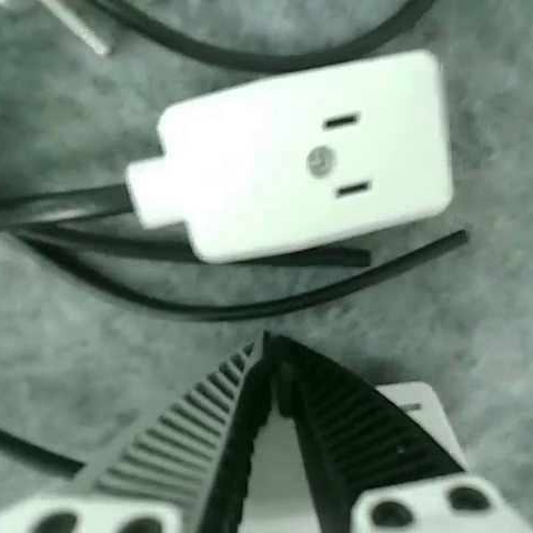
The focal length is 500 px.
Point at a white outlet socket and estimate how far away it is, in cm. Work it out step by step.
Pixel: (303, 156)
Edges: (130, 194), (447, 132)
Size in pixels = √((447 − 130)² + (194 − 132)²) = 323 px
Physical size ≈ 5.7 cm
Depth = focal length × physical size / size in pixels = 500 × 5.7 / 323 = 8.8 cm
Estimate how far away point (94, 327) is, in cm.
11.0
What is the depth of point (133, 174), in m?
0.085
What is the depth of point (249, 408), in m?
0.102
